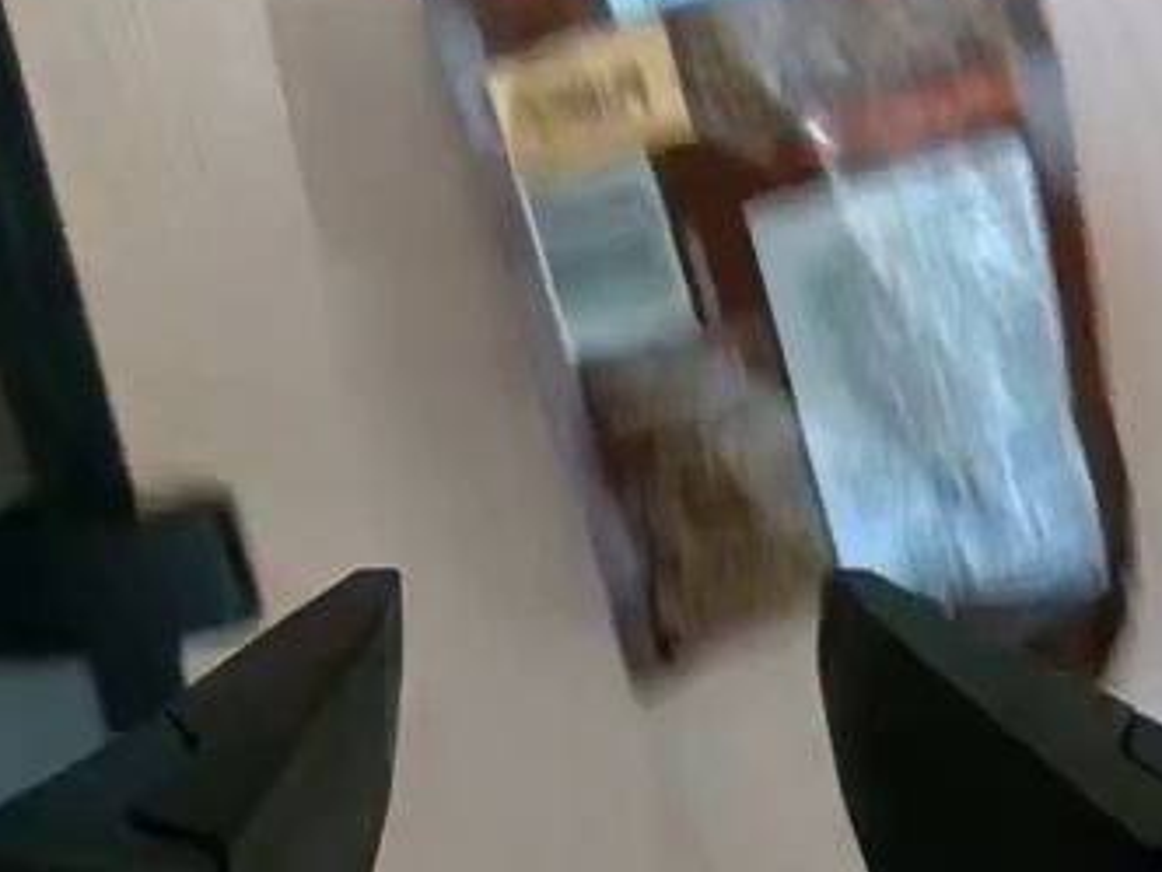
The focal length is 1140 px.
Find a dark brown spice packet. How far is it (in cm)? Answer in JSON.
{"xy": [813, 306], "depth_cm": 14.8}
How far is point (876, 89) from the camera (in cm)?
14.3
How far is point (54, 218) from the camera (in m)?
0.188
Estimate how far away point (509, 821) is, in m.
0.198
